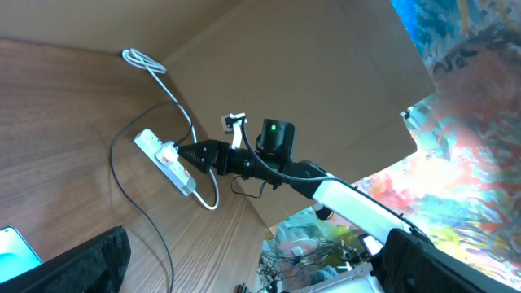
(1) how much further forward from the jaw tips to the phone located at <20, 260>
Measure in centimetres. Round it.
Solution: 16 cm.
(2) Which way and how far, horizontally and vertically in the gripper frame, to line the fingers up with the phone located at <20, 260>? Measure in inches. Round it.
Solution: Left by 12 in / down by 8 in.
